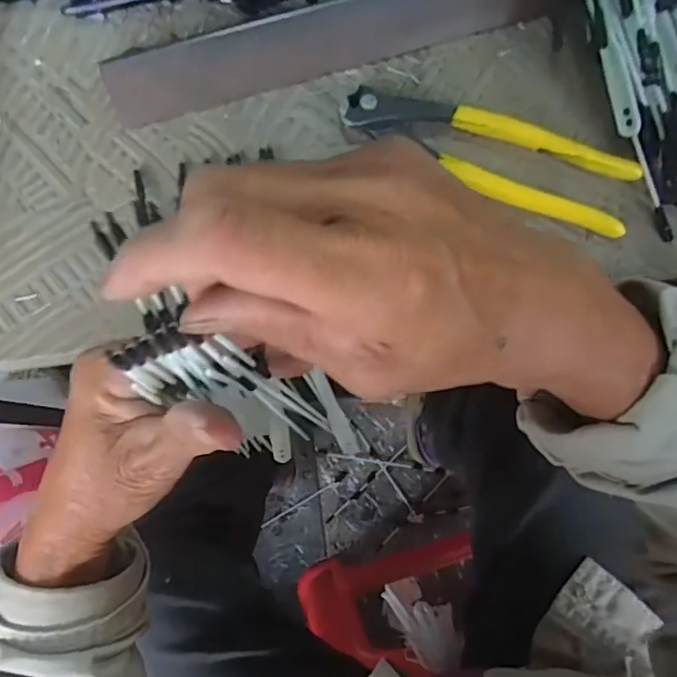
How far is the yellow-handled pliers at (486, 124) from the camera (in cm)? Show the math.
Opposite edges: (343, 122), (623, 224)
Actual size across the view ≈ 16.5 cm
Size in pixels = sqrt((623 - 343)^2 + (224 - 122)^2) = 298 px
Focal length ≈ 570 px
Distance from the camera = focal length * actual size / size in pixels = 570 * 16.5 / 298 = 31.6 cm
